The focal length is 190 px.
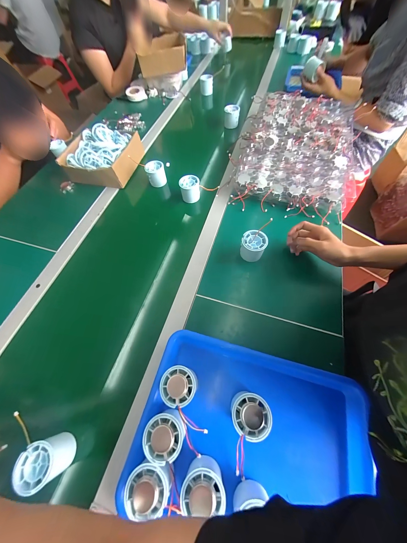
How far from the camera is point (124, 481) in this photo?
260 millimetres

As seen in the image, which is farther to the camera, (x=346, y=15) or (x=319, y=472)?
(x=346, y=15)

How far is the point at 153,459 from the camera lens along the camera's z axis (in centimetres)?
25.2

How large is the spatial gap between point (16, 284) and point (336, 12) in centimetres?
179.6

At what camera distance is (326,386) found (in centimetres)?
32.0

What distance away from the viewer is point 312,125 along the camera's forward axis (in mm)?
565

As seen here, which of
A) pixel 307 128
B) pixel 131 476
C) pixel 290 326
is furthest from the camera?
pixel 307 128

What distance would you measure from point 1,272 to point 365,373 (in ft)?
2.90

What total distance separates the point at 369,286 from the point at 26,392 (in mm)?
1051

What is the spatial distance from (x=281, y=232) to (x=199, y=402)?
429 mm

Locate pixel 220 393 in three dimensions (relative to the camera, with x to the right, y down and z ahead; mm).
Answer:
(30, 215, 330)

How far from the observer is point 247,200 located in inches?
19.91

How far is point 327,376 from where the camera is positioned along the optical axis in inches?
12.15

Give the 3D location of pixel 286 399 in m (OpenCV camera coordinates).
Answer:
(0.144, 0.221, 0.321)

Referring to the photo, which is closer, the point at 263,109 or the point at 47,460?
the point at 47,460

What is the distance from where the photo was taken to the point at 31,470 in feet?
0.87

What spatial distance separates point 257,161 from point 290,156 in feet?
0.28

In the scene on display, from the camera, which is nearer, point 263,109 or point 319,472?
point 319,472

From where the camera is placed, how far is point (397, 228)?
1.12 meters

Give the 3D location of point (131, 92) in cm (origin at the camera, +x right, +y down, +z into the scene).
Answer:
(-31.5, -78.8, 82.0)

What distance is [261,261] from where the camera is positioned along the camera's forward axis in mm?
484

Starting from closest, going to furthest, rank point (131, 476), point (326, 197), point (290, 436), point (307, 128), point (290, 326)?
point (131, 476)
point (290, 436)
point (290, 326)
point (326, 197)
point (307, 128)

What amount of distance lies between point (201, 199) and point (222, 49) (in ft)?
3.25
